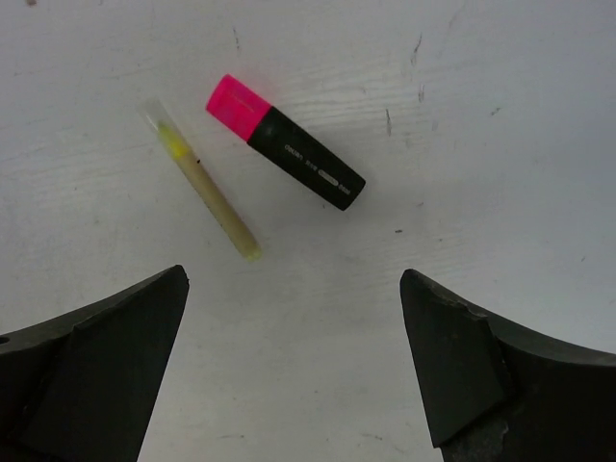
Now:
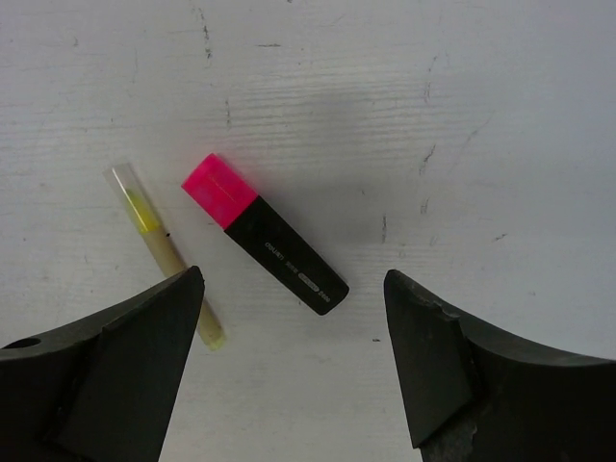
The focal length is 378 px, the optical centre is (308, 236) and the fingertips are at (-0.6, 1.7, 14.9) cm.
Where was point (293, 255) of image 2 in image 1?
[311, 155]
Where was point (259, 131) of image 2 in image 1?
[265, 50]
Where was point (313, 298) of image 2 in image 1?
[334, 194]
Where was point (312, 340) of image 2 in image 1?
[338, 239]
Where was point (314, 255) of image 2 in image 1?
[330, 155]
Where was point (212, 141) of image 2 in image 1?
[225, 66]
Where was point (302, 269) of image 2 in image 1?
[321, 166]
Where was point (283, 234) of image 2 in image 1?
[299, 136]
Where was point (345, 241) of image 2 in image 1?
[355, 138]
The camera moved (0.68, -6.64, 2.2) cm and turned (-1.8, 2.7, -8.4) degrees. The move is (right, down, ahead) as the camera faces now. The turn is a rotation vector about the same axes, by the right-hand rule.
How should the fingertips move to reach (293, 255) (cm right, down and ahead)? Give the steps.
Match in image 1: (311, 155)
Lens distortion: small
Without the rotation = (311, 155) rotated by (1.8, -2.7, 8.4) degrees = (306, 143)
Disparity in y = 143 - 255 = -112 px
Pixels from centre = 143 - 236 = -93 px
Depth = (focal length * move down - pixels from centre * move ahead) / disparity = (378 * (-6.64) - (-93) * 2.2) / (-112) = (-2509.92 - (-204.6)) / (-112) = -2305.32 / (-112) = 20.6 cm
Right of the camera = (x - centre x) * depth / focal length = (293 - 308) * 20.6 / 378 = -0.8 cm
Down from the camera = (y - centre y) * depth / focal length = (255 - 236) * 20.6 / 378 = 1.0 cm
From the fingertips = (right, down, depth) - fingertips = (-0.8, 1.0, 20.6) - (-0.6, 1.7, 14.9) = (-0.2, -0.7, 5.7) cm
Would the fingertips close on that exact spot? no
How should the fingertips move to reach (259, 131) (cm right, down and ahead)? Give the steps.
Match in image 1: (265, 50)
Lens distortion: small
Without the rotation = (265, 50) rotated by (1.8, -2.7, 8.4) degrees = (275, 28)
Disparity in y = 28 - 131 = -103 px
Pixels from centre = 28 - 236 = -208 px
Depth = (focal length * move down - pixels from centre * move ahead) / disparity = (378 * (-6.64) - (-208) * 2.2) / (-103) = (-2509.92 - (-457.6)) / (-103) = -2052.32 / (-103) = 19.9 cm
Right of the camera = (x - centre x) * depth / focal length = (259 - 308) * 19.9 / 378 = -2.6 cm
Down from the camera = (y - centre y) * depth / focal length = (131 - 236) * 19.9 / 378 = -5.5 cm
From the fingertips = (right, down, depth) - fingertips = (-2.6, -5.5, 19.9) - (-0.6, 1.7, 14.9) = (-2.0, -7.2, 5.0) cm
Would the fingertips close on that exact spot? no
